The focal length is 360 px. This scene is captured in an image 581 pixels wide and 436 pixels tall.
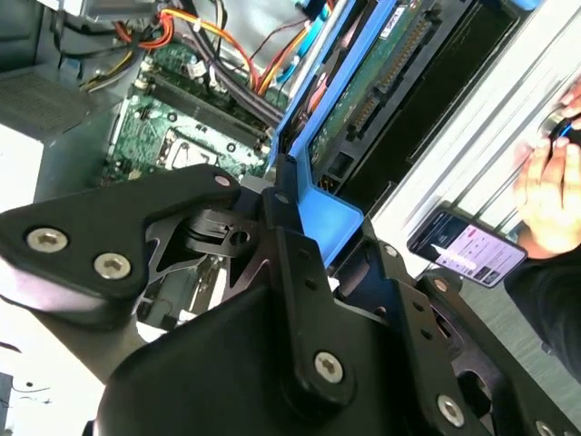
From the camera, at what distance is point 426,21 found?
116mm

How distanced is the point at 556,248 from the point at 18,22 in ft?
2.305

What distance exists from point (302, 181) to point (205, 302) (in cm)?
34.4

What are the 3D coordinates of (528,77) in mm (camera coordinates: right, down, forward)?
(266, -154, 396)

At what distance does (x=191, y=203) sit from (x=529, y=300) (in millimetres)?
718

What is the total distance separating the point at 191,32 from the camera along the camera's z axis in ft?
0.988

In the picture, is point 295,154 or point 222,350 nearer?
point 222,350

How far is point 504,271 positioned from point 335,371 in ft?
1.794

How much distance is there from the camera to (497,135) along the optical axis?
1.409 feet

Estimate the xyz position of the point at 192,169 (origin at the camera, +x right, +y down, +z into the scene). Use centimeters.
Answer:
(-2.9, -1.4, 10.6)

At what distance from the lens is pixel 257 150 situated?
417 mm

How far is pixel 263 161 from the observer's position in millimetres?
433

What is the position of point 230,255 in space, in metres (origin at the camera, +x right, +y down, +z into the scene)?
(-0.018, 0.012, 0.109)

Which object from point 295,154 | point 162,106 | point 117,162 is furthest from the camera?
point 117,162

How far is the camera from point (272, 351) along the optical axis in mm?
70

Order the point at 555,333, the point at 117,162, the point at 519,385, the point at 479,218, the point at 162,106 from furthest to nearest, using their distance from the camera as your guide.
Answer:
the point at 555,333
the point at 479,218
the point at 117,162
the point at 162,106
the point at 519,385

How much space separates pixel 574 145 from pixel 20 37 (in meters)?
0.584

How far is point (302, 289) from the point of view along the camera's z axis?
0.080 m

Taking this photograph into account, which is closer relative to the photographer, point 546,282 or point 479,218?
point 479,218

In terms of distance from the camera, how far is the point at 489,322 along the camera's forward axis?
5.643 ft

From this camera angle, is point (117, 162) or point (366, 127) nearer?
point (366, 127)

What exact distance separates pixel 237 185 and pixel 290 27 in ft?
1.067

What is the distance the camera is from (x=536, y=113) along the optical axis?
1.364ft
